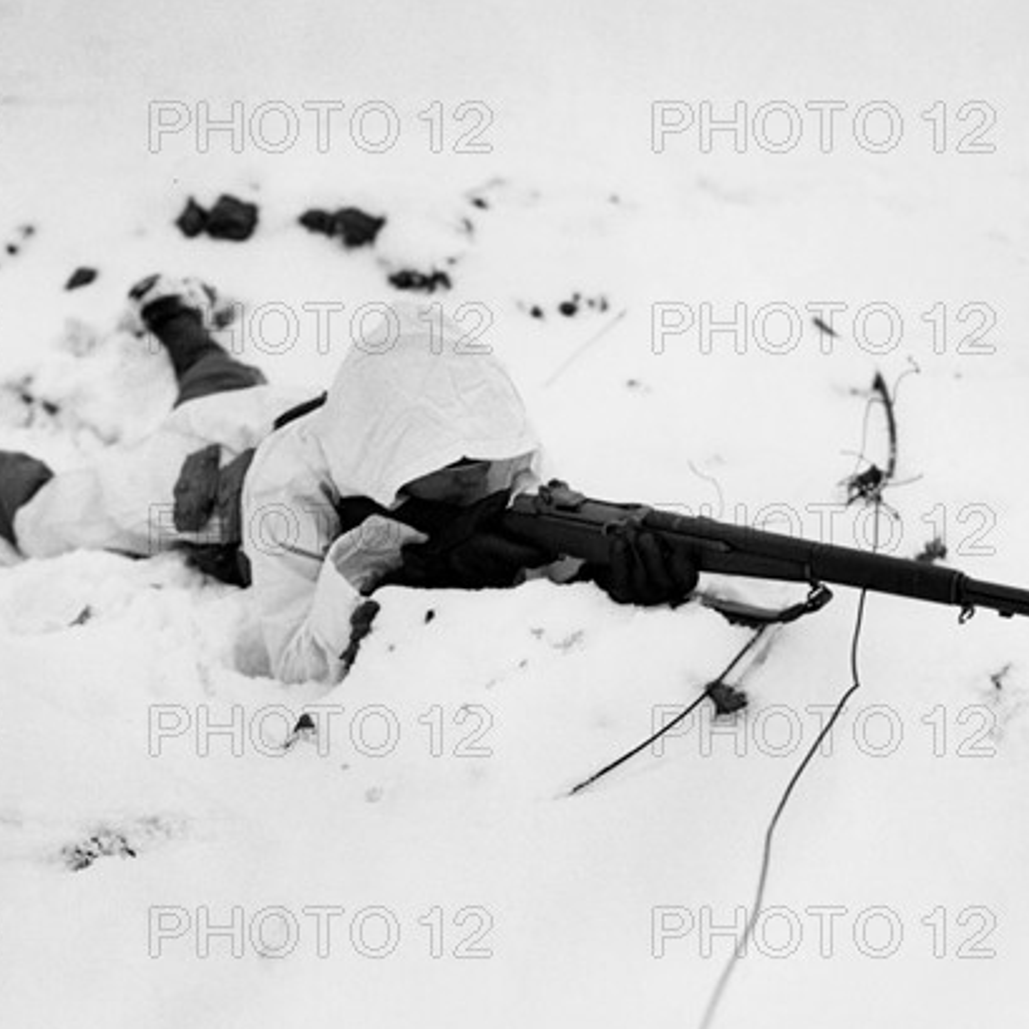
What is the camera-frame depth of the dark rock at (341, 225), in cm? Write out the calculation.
Edges: (303, 211), (378, 236)
True size across the view ~ 22.5 cm
Apparent size = sqrt((378 - 303)**2 + (236 - 211)**2) = 79 px
Focal length ~ 1510 px
Depth = focal length * true size / apparent size = 1510 * 22.5 / 79 = 430.1 cm
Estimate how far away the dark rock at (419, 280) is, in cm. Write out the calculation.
Edges: (387, 280), (452, 282)
True size across the view ~ 17.8 cm
Apparent size = sqrt((452 - 387)**2 + (282 - 280)**2) = 65 px
Depth = focal length * true size / apparent size = 1510 * 17.8 / 65 = 413.5 cm
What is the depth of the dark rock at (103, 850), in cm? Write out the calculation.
Edges: (61, 857), (131, 840)
True size across the view ~ 11.7 cm
Apparent size = sqrt((131 - 61)**2 + (857 - 840)**2) = 72 px
Depth = focal length * true size / apparent size = 1510 * 11.7 / 72 = 245.4 cm
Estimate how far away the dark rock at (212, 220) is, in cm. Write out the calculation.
Edges: (178, 213), (260, 220)
True size across the view ~ 23.7 cm
Apparent size = sqrt((260 - 178)**2 + (220 - 213)**2) = 82 px
Depth = focal length * true size / apparent size = 1510 * 23.7 / 82 = 436.4 cm
